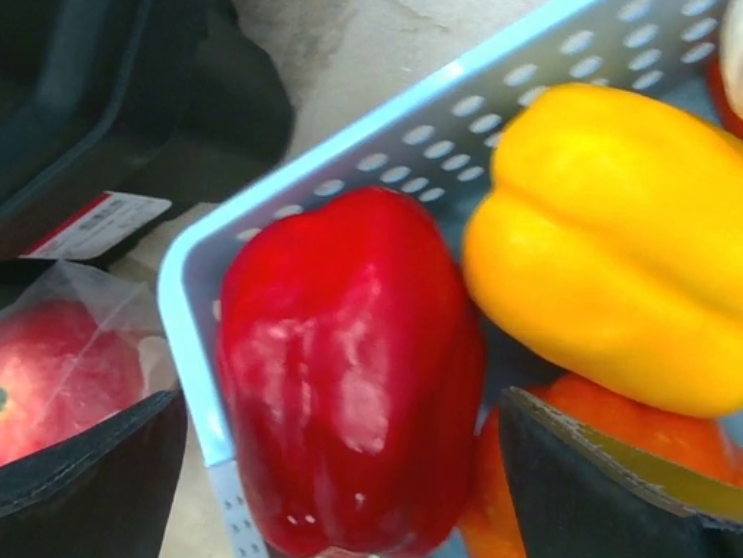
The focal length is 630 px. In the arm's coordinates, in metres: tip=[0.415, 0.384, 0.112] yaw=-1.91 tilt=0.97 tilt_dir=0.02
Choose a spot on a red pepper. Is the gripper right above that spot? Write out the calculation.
Red pepper: pixel (350, 370)
Going straight down, the gripper lands at: (336, 401)
Offset right in the image ≈ 0.005 m
Offset up in the image ≈ 0.007 m
Image right, in the arm's axes = (cos(yaw), sin(yaw)) = (cos(-1.91), sin(-1.91)) = (-0.333, -0.943)
Image up, in the arm's axes = (-sin(yaw), cos(yaw)) = (0.943, -0.333)
Move = offset right × image right + offset up × image up = 0.005 × (-0.333, -0.943) + 0.007 × (0.943, -0.333) = (0.005, -0.007) m
Goal = tip + move = (0.415, 0.384) + (0.005, -0.007) = (0.420, 0.377) m
Length of the move = √(0.005² + (-0.007)²) = 0.009 m
Lined up (within 0.02 m)? 0.009 < 0.02, so yes
